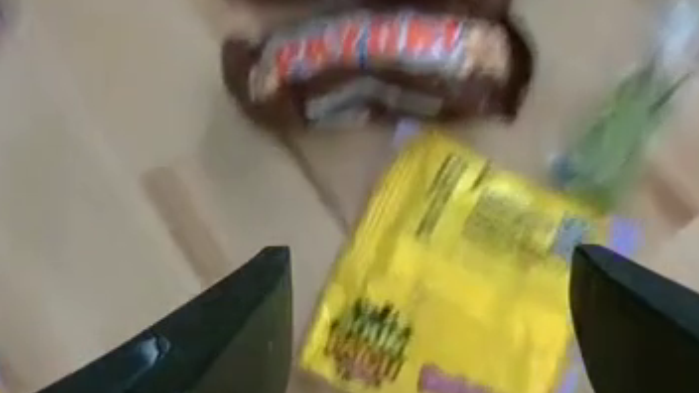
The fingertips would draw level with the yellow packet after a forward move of 6.0 centimeters.
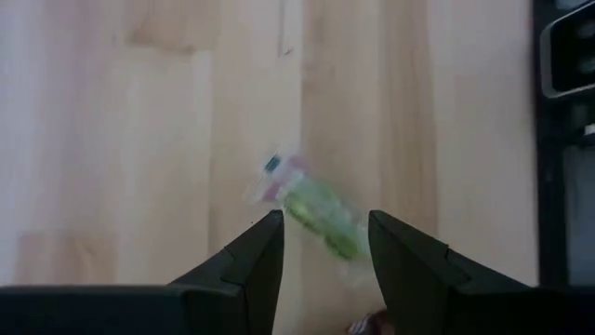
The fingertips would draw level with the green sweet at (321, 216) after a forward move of 4.3 centimeters.
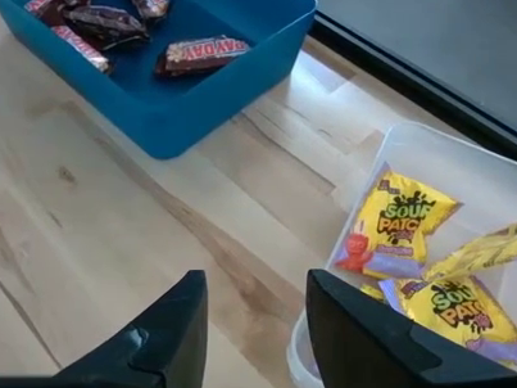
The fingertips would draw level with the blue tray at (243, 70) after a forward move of 23.9 centimeters.
